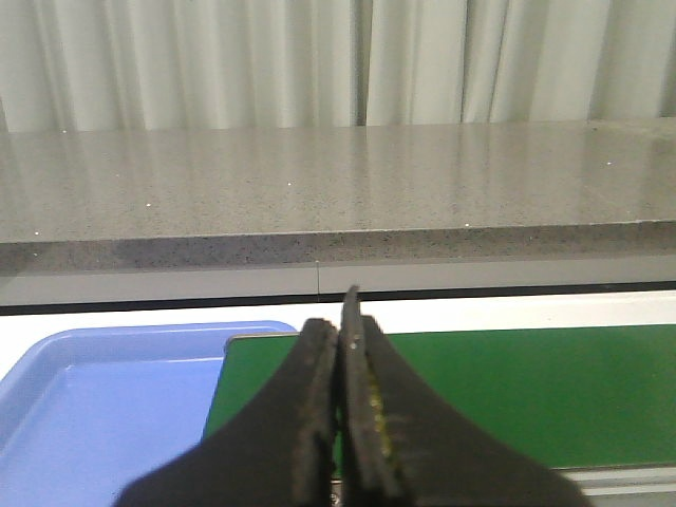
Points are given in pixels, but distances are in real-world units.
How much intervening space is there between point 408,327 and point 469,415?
0.742 feet

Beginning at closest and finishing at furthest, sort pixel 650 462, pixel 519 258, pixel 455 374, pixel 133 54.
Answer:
pixel 650 462, pixel 455 374, pixel 519 258, pixel 133 54

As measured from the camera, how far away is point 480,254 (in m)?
0.61

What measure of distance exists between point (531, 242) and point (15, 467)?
0.54 meters

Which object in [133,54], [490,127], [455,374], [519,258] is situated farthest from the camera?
[490,127]

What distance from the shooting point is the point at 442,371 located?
393 mm

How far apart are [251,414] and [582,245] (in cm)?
60.7

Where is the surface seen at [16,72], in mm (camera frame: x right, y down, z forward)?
(-619, -308, 1010)

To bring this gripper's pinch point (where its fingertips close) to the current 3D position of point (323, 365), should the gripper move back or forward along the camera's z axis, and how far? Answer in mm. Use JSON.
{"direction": "back", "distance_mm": 27}

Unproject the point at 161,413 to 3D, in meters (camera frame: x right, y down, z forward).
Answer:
(-0.153, 0.156, 0.453)

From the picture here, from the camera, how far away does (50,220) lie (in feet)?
2.05

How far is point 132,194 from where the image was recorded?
27.84 inches

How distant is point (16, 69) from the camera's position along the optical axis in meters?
1.01

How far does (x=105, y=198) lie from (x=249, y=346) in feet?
1.27

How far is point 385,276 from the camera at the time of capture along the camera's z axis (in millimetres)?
615

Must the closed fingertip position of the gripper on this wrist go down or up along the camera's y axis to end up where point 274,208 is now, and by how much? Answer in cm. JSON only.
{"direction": "up", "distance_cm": 6.3}

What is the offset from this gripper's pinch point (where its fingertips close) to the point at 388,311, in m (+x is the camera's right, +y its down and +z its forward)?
(0.058, 0.059, 0.492)

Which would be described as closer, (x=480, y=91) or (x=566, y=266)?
(x=566, y=266)

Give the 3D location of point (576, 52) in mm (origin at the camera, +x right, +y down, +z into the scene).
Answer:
(492, -373, 1089)

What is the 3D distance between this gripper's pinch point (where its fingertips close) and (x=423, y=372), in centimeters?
29.3

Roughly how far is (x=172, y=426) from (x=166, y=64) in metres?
0.79

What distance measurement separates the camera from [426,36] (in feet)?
3.43

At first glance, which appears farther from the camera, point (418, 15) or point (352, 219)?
point (418, 15)

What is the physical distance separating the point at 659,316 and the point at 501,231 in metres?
0.21

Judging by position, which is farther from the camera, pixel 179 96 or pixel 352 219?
pixel 179 96

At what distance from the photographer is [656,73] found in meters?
1.13

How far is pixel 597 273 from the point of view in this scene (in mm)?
624
